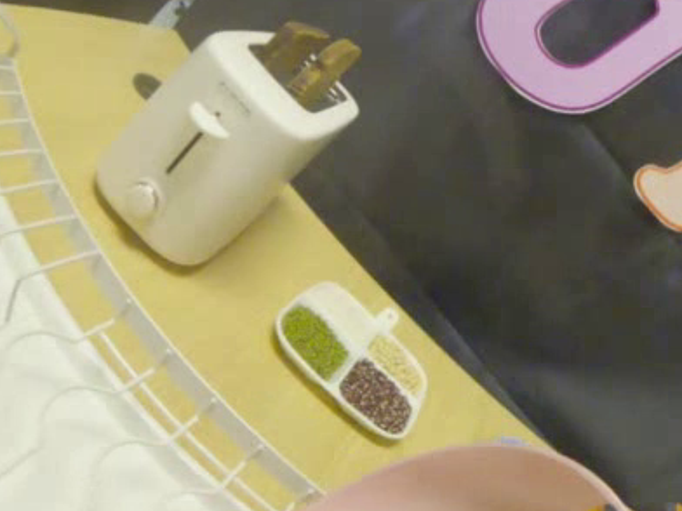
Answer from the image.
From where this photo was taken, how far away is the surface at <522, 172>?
about 75.9 centimetres
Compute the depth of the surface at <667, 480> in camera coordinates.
about 71.8 centimetres
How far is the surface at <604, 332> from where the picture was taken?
about 74.6 centimetres
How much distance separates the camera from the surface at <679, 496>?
about 71.0 centimetres
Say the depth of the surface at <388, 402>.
about 54.1 centimetres
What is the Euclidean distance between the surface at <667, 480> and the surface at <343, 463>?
about 59.1 centimetres
